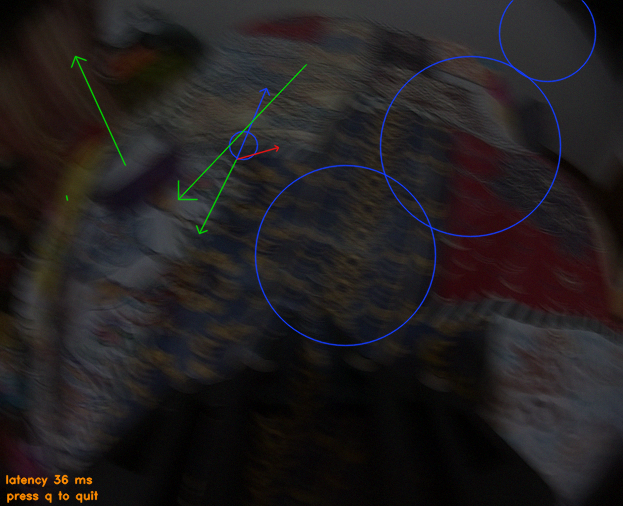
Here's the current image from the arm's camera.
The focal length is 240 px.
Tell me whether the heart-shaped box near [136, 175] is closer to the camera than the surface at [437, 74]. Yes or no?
Yes
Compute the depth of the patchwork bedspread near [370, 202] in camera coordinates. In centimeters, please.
Approx. 14 cm
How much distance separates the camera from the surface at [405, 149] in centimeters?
Approx. 14 cm
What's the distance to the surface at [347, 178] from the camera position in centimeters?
Approx. 15 cm
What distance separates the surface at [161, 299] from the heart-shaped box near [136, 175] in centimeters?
Approx. 10 cm
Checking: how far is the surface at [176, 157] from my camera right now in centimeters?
Approx. 18 cm
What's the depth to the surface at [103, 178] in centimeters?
Approx. 17 cm
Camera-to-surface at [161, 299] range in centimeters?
Approx. 13 cm
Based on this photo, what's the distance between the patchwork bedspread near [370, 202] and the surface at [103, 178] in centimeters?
Approx. 25 cm
